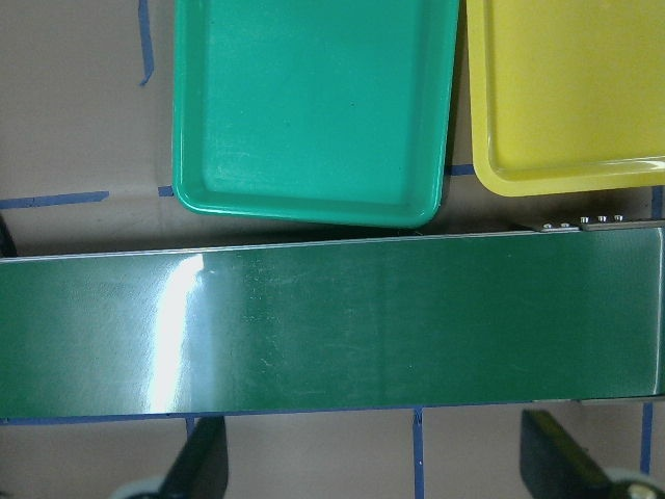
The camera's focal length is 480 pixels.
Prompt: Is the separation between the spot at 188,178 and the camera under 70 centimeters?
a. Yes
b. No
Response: a. Yes

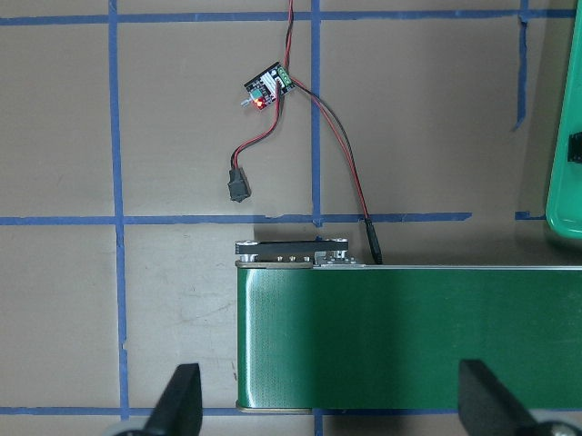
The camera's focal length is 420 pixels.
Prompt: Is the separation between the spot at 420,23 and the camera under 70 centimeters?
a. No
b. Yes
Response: b. Yes

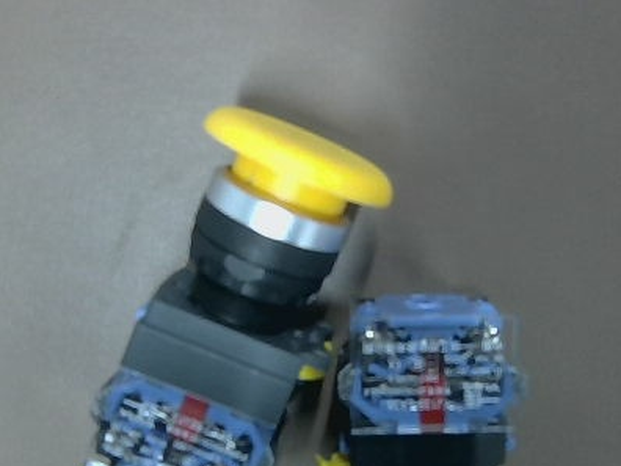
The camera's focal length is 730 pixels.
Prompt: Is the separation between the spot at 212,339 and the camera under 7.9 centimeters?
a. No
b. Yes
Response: a. No

